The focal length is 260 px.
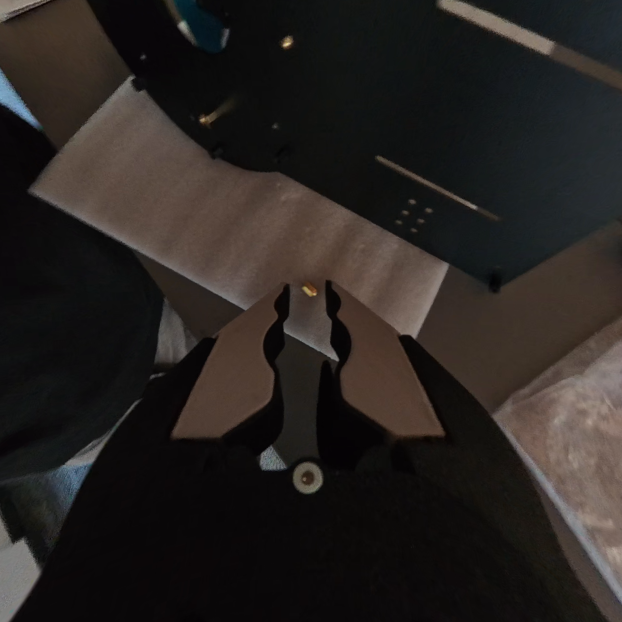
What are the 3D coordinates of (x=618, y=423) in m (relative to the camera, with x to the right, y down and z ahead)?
(0.160, 0.059, 0.136)

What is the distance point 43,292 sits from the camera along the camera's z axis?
168mm

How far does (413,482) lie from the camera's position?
0.051 metres

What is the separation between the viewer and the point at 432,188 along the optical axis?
131 millimetres

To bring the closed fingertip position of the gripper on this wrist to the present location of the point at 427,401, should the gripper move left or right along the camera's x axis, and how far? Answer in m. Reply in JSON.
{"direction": "right", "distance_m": 0.032}

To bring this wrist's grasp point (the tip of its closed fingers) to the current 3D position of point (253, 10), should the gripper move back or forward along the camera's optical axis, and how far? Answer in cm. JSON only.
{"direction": "back", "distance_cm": 4.3}

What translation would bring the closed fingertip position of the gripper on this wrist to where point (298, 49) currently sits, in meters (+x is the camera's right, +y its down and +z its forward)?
(-0.005, -0.097, -0.040)

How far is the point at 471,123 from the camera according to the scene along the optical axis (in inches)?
4.09

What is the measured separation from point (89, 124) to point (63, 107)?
1.47 inches

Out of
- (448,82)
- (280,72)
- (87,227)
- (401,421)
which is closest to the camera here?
(401,421)

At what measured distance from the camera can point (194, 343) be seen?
339 mm

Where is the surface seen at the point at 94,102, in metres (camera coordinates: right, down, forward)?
(-0.172, -0.165, 0.207)

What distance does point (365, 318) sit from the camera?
10.3 cm

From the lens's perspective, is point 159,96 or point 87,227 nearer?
point 159,96

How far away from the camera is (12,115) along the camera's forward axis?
0.657 ft

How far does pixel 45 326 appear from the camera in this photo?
0.170 metres

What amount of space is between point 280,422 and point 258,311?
4.7 cm

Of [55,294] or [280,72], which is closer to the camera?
[280,72]

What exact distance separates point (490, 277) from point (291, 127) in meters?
0.143

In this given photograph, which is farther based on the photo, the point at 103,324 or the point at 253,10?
the point at 103,324

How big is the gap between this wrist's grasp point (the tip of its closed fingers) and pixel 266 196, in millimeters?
73

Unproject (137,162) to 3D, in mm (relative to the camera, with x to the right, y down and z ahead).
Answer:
(-124, -106, 187)

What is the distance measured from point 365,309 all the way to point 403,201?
76 millimetres

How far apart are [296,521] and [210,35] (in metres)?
0.197

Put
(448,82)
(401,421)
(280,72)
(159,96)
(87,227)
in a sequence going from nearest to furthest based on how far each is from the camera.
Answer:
(401,421), (448,82), (280,72), (159,96), (87,227)

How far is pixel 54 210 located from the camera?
0.617 ft

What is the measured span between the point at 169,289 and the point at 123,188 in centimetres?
8.4
